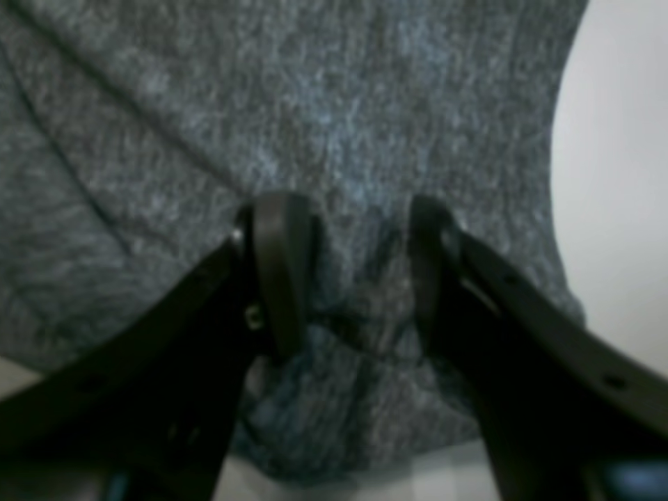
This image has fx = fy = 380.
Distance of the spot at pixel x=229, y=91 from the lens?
In this image, the depth of the spot at pixel x=229, y=91 is roughly 11.5 centimetres.

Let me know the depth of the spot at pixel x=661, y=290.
Measured from the camera, the spot at pixel x=661, y=290 is 10.6 centimetres away.

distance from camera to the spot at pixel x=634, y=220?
In this image, the depth of the spot at pixel x=634, y=220 is roughly 10.6 centimetres.

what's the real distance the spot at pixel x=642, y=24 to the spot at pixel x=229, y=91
The estimated distance from the spot at pixel x=229, y=91 to the spot at pixel x=642, y=24 is 12.6 centimetres.

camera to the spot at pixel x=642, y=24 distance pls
The spot at pixel x=642, y=24 sits 10.9 centimetres from the camera.

